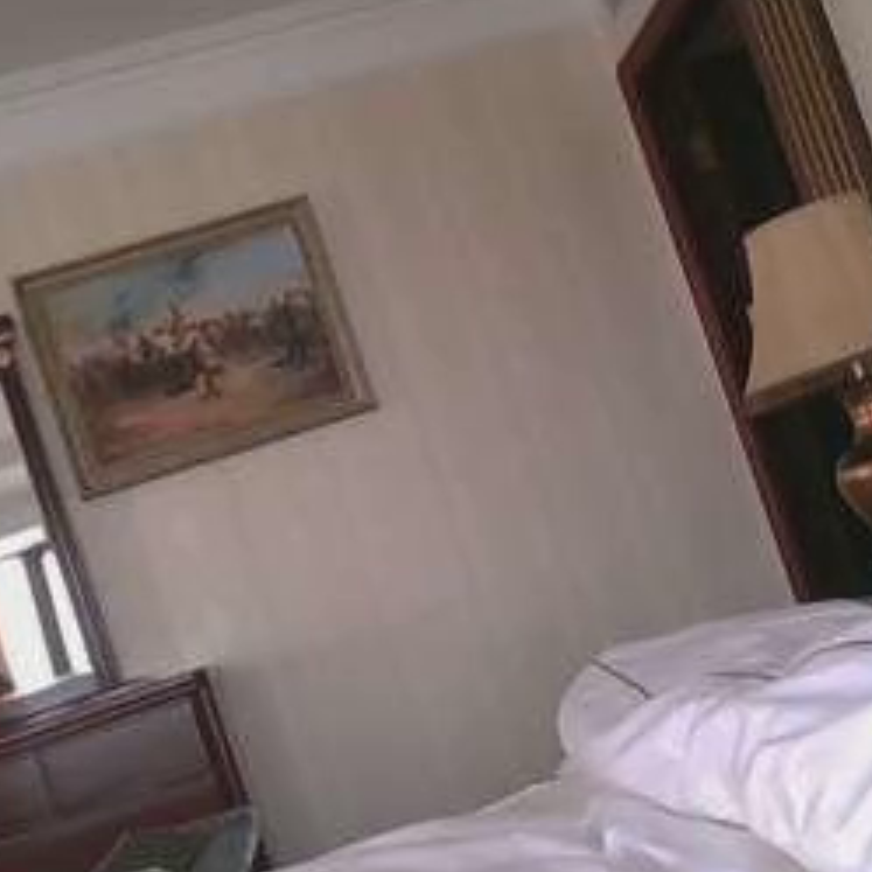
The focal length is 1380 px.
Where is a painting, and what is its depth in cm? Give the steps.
Position in the image: (194, 344)
Edges: (50, 389), (337, 299)
Apparent size = √((337 - 50)² + (389 - 299)²) = 301 px
Physical size ≈ 76.7 cm
Depth = focal length · physical size / apparent size = 1380 · 76.7 / 301 = 351.6 cm
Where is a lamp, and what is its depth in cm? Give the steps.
Position in the image: (838, 299)
Edges: (856, 194), (856, 513)
Apparent size = 513 - 194 = 319 px
Physical size ≈ 57.7 cm
Depth = focal length · physical size / apparent size = 1380 · 57.7 / 319 = 249.6 cm
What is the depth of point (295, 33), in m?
3.67
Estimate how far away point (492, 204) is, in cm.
372.3
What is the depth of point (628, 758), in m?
1.27
